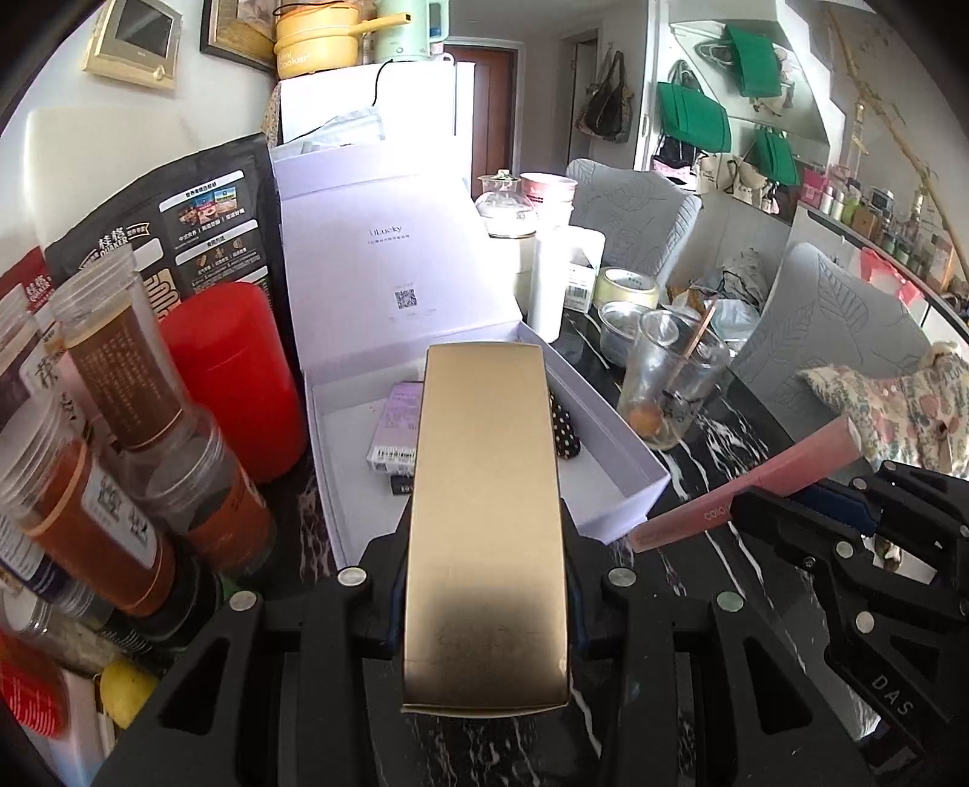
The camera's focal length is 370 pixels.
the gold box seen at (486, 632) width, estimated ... 3.4 cm.
